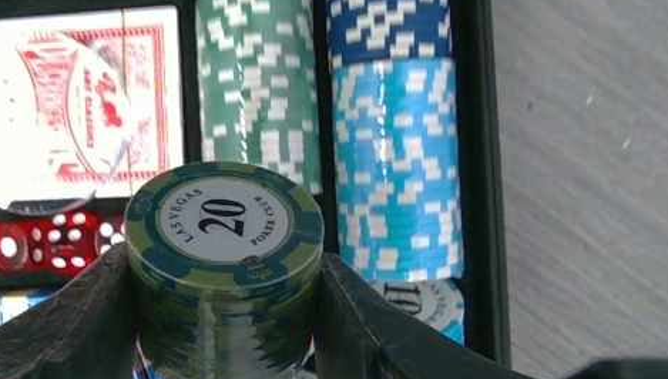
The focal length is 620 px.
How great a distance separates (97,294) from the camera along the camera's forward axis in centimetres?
10.2

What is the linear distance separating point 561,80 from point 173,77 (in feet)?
0.469

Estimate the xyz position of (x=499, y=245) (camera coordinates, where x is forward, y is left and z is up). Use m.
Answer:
(0.206, -0.051, -0.018)

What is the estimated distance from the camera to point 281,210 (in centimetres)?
12.8

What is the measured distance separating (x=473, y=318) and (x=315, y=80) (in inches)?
3.70

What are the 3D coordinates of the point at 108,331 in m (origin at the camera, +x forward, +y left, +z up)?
(0.102, 0.039, -0.025)

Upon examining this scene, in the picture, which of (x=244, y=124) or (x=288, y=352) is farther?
(x=244, y=124)

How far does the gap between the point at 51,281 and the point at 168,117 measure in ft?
0.239

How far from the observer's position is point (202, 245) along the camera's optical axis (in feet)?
0.381

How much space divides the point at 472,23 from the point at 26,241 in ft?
0.549

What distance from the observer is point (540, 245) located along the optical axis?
0.797 ft

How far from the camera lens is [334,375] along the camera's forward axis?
0.111m

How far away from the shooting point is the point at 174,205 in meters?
0.125

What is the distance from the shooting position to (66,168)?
0.202m

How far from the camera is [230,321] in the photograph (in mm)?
114

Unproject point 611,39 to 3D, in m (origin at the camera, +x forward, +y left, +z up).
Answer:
(0.244, -0.100, 0.055)

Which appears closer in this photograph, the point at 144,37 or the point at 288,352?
the point at 288,352

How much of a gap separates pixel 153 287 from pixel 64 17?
136 millimetres

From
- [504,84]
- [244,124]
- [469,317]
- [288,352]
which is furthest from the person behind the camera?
[504,84]

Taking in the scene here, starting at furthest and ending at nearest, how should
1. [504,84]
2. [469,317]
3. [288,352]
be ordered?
[504,84], [469,317], [288,352]

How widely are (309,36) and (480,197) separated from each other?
7.6cm

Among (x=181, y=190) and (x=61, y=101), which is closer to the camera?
(x=181, y=190)

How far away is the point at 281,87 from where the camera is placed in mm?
190
